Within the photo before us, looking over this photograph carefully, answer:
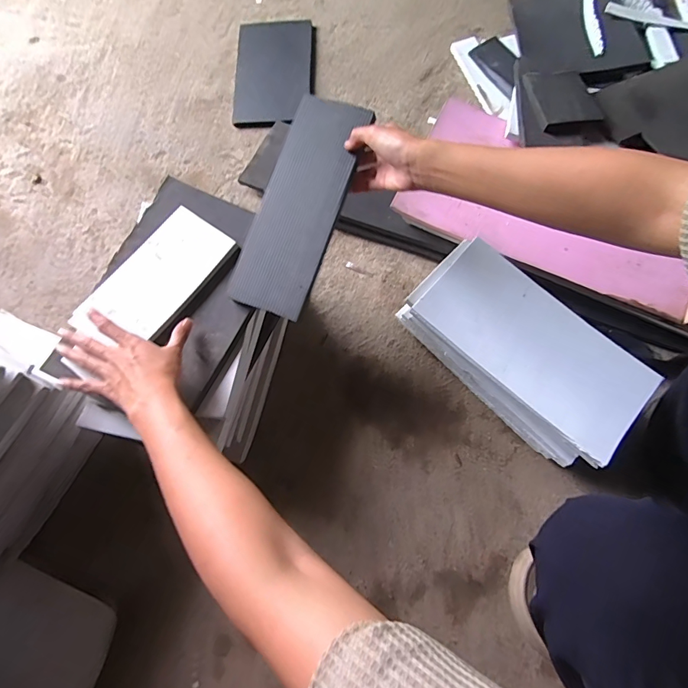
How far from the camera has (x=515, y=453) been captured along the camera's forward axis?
0.58 m

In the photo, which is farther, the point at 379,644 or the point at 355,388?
the point at 355,388

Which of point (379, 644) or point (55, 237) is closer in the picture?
point (379, 644)

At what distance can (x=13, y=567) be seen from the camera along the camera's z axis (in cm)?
52.1

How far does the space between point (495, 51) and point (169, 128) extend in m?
0.65

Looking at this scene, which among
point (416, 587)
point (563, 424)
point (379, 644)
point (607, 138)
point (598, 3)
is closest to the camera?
point (379, 644)

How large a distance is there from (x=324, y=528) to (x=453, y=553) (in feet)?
0.57

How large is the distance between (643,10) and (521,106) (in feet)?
1.42

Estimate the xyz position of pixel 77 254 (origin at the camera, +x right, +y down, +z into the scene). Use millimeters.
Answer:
(-468, -157, 709)

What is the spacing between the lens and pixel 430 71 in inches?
32.33

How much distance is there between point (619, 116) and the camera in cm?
68.3

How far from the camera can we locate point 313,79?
817 millimetres

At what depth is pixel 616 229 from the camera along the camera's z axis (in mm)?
320

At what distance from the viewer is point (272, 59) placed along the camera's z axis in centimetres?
82.7

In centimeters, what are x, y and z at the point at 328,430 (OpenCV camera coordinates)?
(-2.2, 12.6, 58.5)

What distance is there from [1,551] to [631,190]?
2.552ft

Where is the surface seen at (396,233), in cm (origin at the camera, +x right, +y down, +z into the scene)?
(8.6, -18.2, 66.6)

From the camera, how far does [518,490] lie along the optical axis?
55.9cm

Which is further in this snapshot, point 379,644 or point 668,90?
point 668,90

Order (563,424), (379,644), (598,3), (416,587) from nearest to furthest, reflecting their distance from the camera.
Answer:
1. (379,644)
2. (563,424)
3. (416,587)
4. (598,3)

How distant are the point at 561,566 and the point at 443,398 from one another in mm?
340

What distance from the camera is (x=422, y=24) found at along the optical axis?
2.853ft

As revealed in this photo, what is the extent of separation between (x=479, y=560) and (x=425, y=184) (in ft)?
1.56
